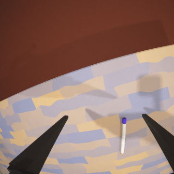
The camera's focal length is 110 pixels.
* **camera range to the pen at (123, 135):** 7.4 in
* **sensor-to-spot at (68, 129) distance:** 8.5 in
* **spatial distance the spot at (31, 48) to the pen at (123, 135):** 50.2 in
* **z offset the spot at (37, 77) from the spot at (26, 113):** 35.6 in
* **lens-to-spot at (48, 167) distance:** 10.4 in
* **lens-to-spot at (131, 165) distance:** 8.2 in
